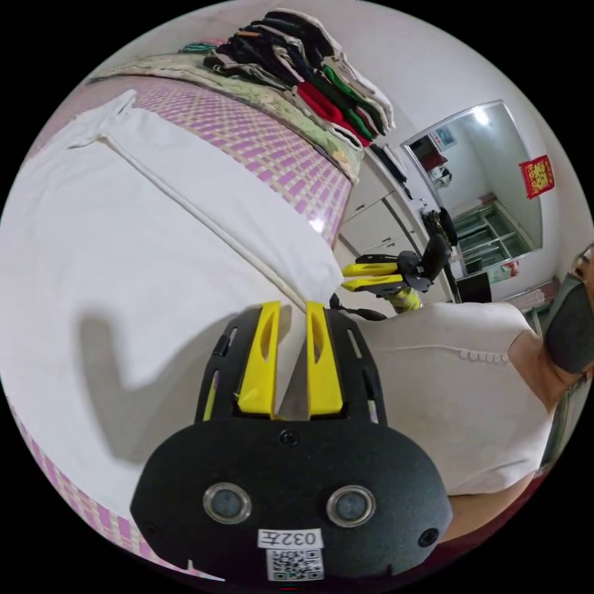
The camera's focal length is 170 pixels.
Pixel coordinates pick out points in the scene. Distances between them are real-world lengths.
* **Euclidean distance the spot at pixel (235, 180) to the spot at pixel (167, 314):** 6.8 inches
